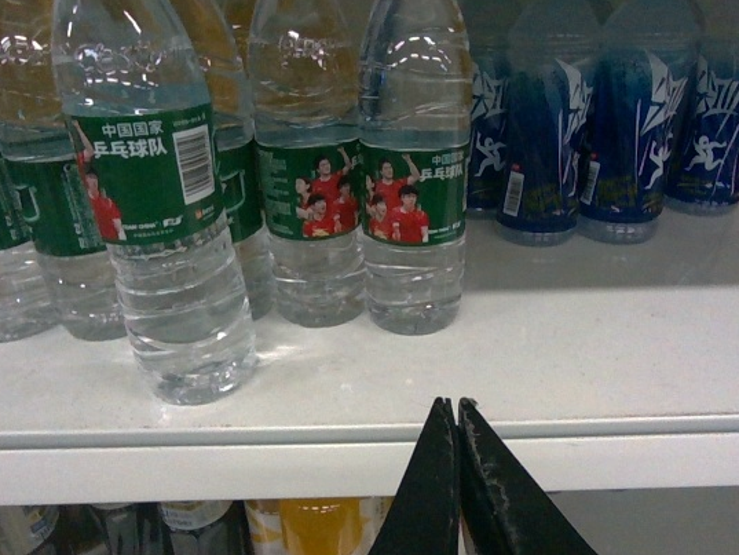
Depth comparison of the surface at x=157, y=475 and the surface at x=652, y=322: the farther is the surface at x=652, y=322.
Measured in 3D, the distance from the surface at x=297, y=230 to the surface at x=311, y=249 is 0.6 inches.
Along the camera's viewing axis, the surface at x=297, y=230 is 12.6 inches out.
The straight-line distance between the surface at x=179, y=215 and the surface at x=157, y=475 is 5.2 inches.
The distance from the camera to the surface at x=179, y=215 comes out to 9.6 inches.
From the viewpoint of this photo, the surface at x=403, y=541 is 2.6 inches away.
